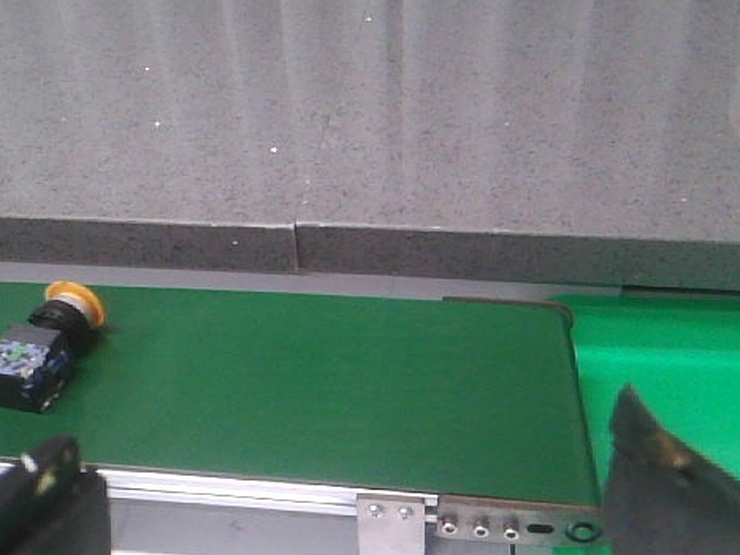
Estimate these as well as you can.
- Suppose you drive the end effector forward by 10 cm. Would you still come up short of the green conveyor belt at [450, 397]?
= yes
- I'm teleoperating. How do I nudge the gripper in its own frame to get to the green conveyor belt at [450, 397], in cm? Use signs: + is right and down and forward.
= +5.9, +14.2, +27.7
